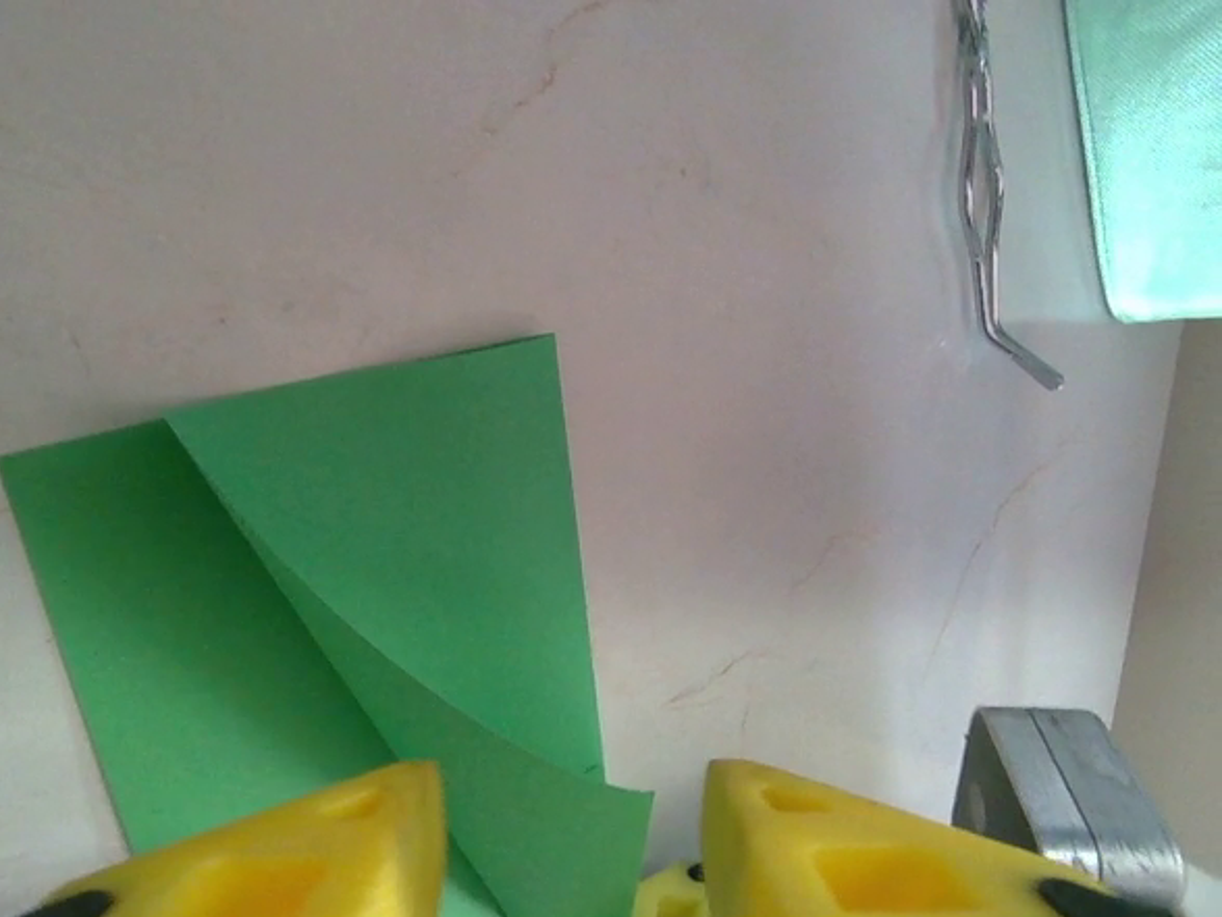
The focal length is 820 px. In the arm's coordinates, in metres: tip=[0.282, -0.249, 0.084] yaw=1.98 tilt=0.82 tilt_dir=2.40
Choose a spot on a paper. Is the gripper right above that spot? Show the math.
Paper: pixel (397, 498)
Where the gripper would land: (301, 662)
Gap right in the image ≈ 0.020 m
Gap up in the image ≈ 0.027 m
Image right, in the arm's axes = (cos(yaw), sin(yaw)) = (cos(1.98), sin(1.98)) = (-0.398, 0.917)
Image up, in the arm's axes = (-sin(yaw), cos(yaw)) = (-0.917, -0.398)
Move = gap right * image right + gap up * image up = 0.020 * (-0.398, 0.917) + 0.027 * (-0.917, -0.398) = (-0.033, 0.008) m
Goal = tip + move = (0.282, -0.249) + (-0.033, 0.008) = (0.249, -0.241) m
Length of the move = sqrt((-0.033)^2 + 0.008^2) = 0.034 m
Lined up (within 0.02 m)? 0.034 >= 0.02, so no
